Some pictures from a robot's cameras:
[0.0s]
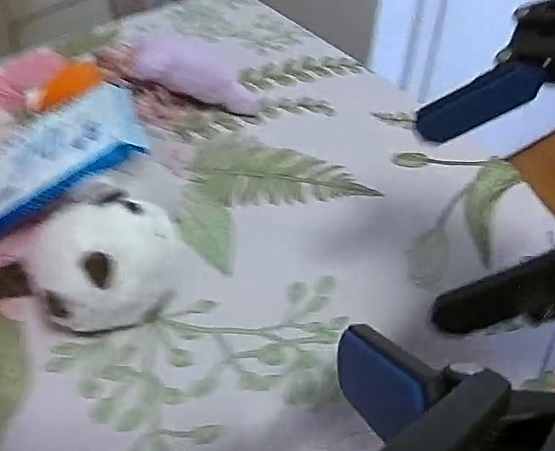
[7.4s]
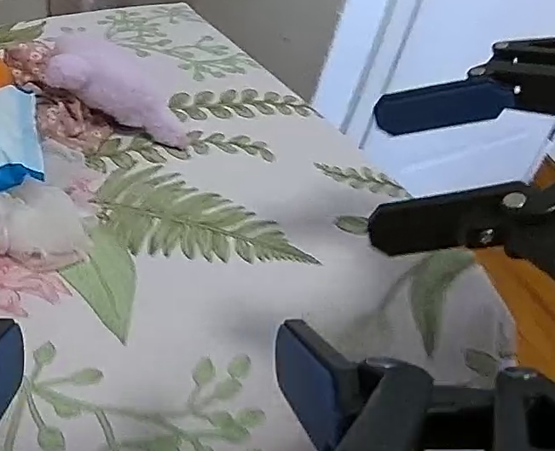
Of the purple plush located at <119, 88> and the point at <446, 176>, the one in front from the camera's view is the purple plush located at <119, 88>.
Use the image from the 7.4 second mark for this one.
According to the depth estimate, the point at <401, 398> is 96 mm from the camera.
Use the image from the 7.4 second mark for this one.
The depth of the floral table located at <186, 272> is 340 mm.
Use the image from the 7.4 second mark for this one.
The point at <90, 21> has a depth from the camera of 501 mm.
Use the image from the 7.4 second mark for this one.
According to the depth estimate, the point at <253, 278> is 350 mm from the camera.
